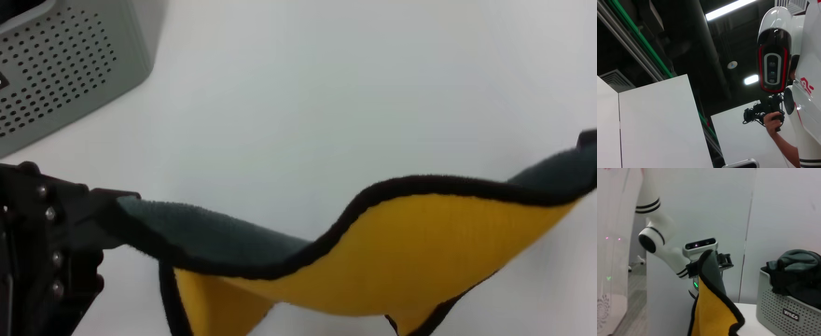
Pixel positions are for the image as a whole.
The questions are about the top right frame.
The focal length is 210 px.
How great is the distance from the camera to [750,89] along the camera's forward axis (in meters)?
4.28

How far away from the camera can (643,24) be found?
2.42 metres

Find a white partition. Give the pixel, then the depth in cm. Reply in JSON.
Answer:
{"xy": [660, 122], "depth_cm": 103.5}

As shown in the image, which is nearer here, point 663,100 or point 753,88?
point 663,100

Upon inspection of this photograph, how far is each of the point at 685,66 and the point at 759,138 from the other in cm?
239.5

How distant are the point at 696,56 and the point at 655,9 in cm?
108.8

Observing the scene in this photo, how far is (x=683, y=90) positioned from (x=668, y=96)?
0.08 m

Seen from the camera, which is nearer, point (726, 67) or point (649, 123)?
point (649, 123)

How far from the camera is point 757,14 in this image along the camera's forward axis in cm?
316.8

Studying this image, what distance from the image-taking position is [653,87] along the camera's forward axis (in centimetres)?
118.0

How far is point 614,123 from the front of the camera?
1009 millimetres

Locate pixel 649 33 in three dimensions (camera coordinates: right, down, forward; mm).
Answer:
(-681, -611, 2534)

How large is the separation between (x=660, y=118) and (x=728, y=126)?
0.62m

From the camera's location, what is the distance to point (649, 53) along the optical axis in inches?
99.48

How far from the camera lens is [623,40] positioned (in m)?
2.21

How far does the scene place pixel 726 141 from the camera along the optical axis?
1.47 m

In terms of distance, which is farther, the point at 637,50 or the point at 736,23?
the point at 736,23

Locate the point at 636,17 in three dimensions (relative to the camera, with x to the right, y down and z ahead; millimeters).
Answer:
(-775, -756, 2385)
